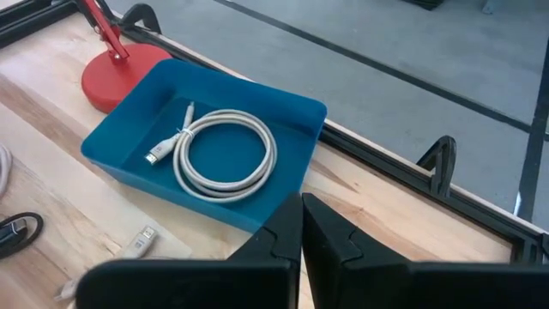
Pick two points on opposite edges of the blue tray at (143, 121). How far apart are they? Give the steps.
Physical size ≈ 26.1 cm
Edge pixels: (119, 106), (304, 174)
Size in the image = √((304 - 119)² + (174 - 106)²) = 197 px
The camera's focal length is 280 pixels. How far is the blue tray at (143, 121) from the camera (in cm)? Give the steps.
Distance from the camera = focal length × physical size / size in the image = 280 × 26.1 / 197 = 37.1 cm
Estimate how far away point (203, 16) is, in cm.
215.1
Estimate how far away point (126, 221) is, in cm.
34.0
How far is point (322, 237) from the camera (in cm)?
7.2
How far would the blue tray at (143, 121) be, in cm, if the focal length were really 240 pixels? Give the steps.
Distance from the camera = focal length × physical size / size in the image = 240 × 26.1 / 197 = 31.8 cm
